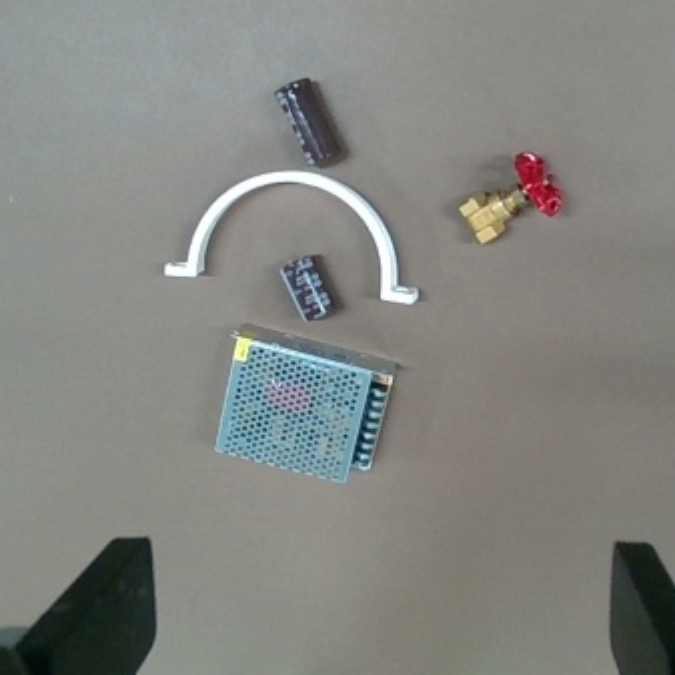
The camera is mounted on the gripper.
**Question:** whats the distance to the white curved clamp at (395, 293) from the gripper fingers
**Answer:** 0.445 m

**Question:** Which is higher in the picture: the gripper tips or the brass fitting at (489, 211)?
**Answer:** the brass fitting at (489, 211)

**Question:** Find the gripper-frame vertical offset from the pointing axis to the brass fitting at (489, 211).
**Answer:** 0.085 m up

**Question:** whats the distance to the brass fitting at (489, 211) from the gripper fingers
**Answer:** 0.446 m

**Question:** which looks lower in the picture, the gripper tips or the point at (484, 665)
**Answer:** the point at (484, 665)

